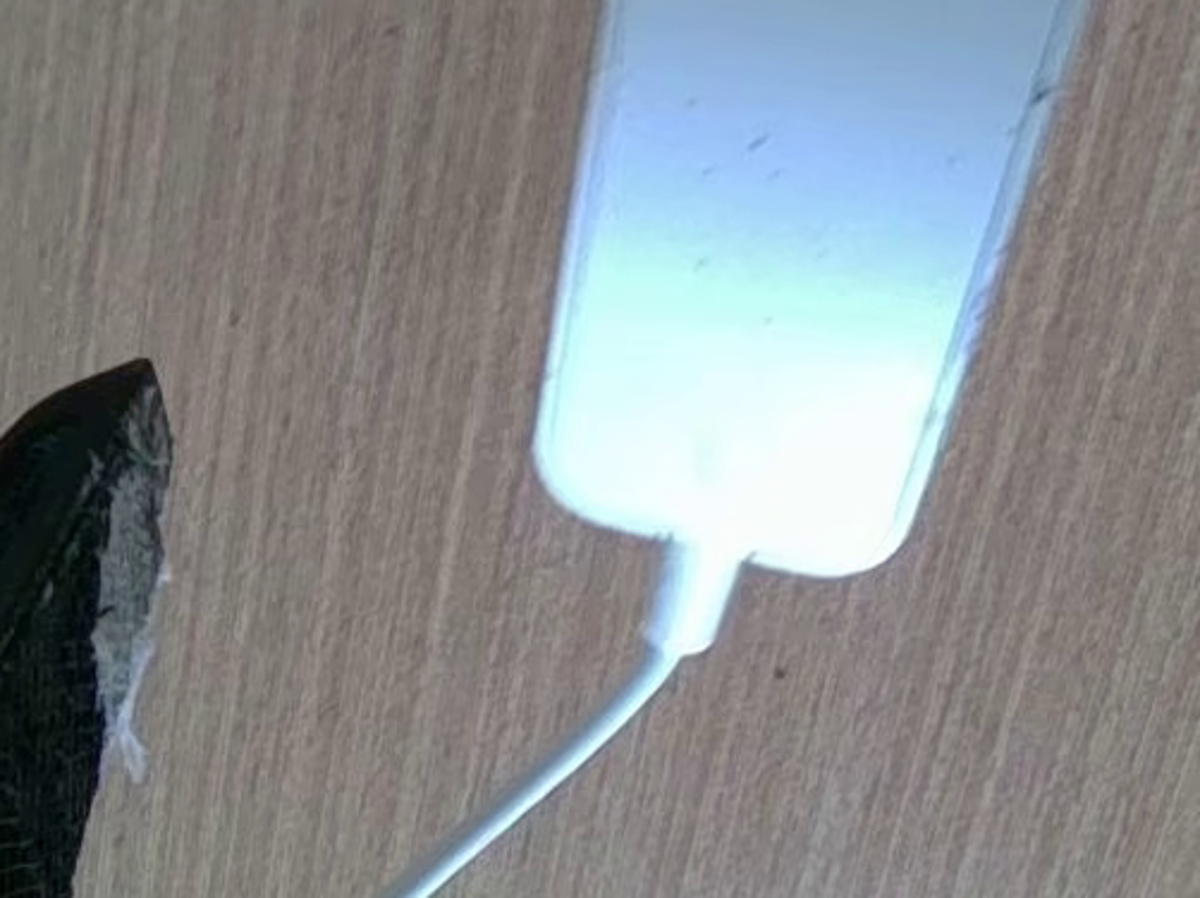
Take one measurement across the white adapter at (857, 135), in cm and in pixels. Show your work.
Actual size ≈ 2.9 cm
Endpoints: (594, 81), (1028, 171)
Apparent size = √((1028 - 594)² + (171 - 81)²) = 443 px
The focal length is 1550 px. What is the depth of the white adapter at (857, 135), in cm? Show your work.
Distance from the camera = focal length · actual size / apparent size = 1550 · 2.9 / 443 = 10.1 cm
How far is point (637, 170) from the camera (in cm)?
10.4
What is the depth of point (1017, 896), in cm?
17.3
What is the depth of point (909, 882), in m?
0.174
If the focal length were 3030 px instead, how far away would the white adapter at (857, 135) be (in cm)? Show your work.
Distance from the camera = focal length · actual size / apparent size = 3030 · 2.9 / 443 = 19.8 cm
